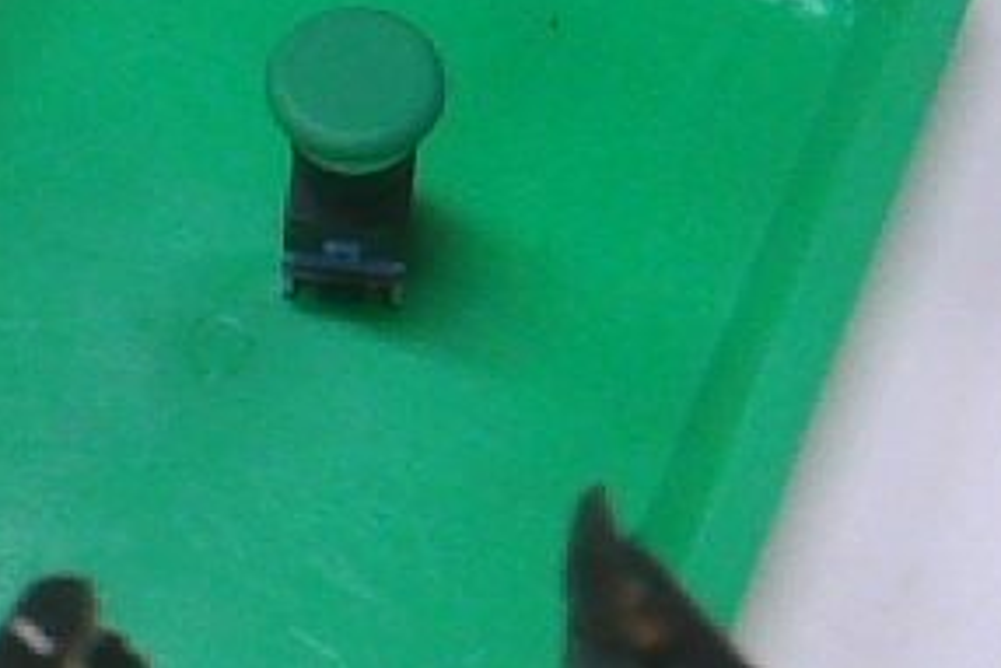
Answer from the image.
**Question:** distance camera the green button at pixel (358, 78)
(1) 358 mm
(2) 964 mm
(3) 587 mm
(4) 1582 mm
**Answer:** 1

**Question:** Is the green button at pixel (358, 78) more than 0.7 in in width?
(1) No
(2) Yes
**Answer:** 2

